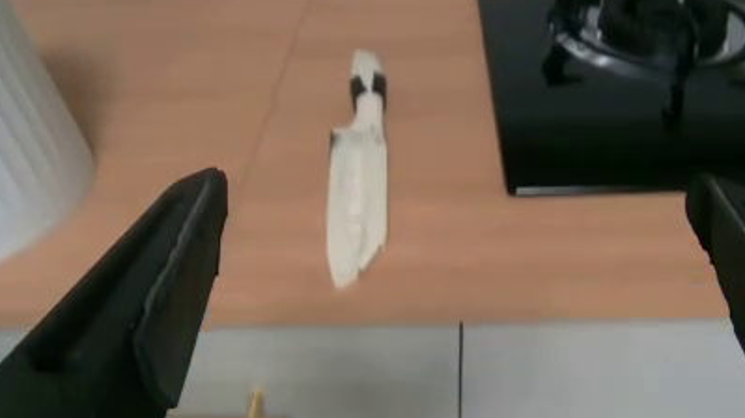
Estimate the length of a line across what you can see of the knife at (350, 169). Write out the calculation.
Physical size ≈ 4.1 cm
Endpoints: (331, 168), (385, 171)
Apparent size = sqrt((385 - 331)^2 + (171 - 168)^2) = 54 px
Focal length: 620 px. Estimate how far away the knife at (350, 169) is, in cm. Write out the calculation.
Distance = focal length * physical size / apparent size = 620 * 4.1 / 54 = 47.1 cm
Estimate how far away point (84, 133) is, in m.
0.518
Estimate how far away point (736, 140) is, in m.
0.484
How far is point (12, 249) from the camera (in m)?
0.410
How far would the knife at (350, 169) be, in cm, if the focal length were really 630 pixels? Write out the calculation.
Distance = focal length * physical size / apparent size = 630 * 4.1 / 54 = 47.8 cm
